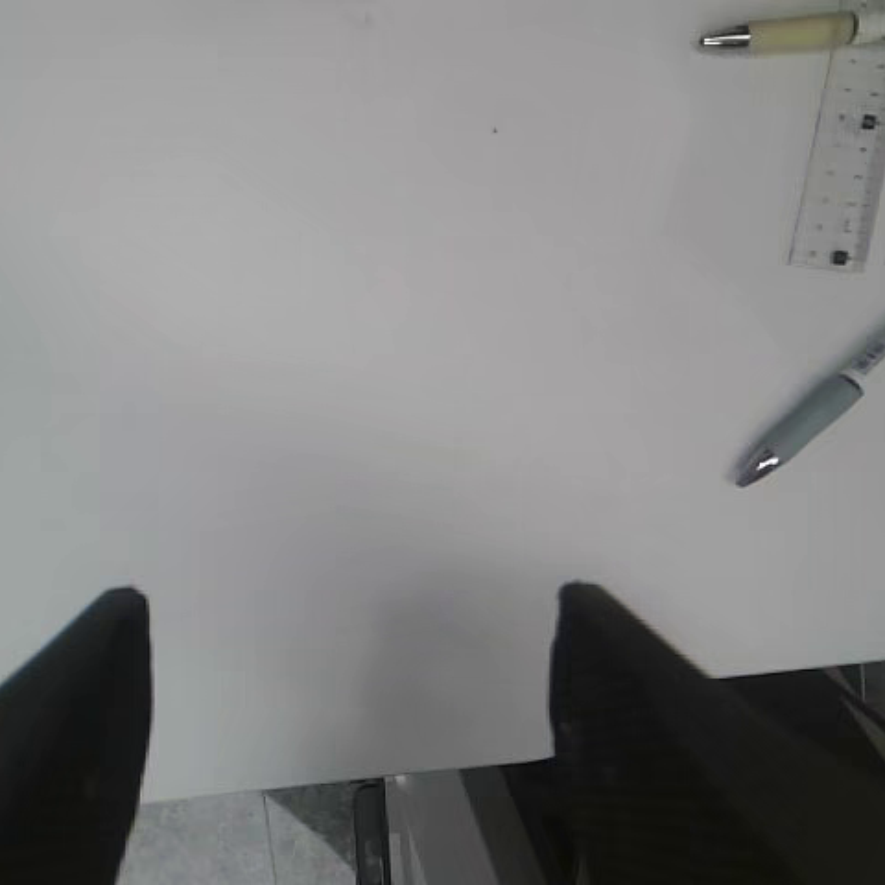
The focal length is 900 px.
- Relative to the gripper, how far over to the left or right is the ruler at pixel 865,74? In inches, please. No need to be exact.
- The horizontal offset in the image from the tool tip to the ruler at pixel 865,74 is 8 inches to the right.
- Shift needed to aim at the beige pen at pixel 834,28, excluding any forward motion? In inches, please. No need to be exact.
- Lining up the fingers on the beige pen at pixel 834,28 means moving them 7 inches to the right and 3 inches up.
- What vertical correction in the tool frame aligns the tool tip with the ruler at pixel 865,74? In inches, please. No need to be exact.
- Viewed through the wrist-mounted camera, the ruler at pixel 865,74 is displaced vertically from the gripper's boresight by 3 inches up.
